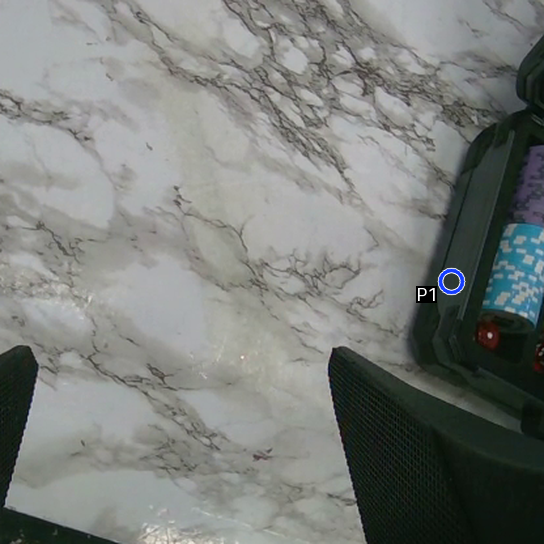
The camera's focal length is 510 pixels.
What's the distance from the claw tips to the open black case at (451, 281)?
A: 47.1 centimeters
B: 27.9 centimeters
B
